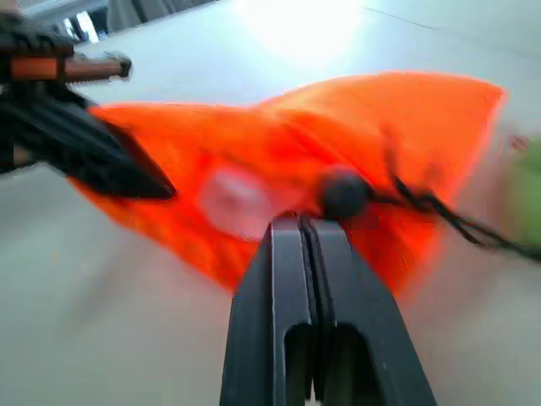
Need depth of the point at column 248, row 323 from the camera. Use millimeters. 60
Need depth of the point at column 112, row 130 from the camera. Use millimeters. 132
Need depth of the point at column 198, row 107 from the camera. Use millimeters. 130
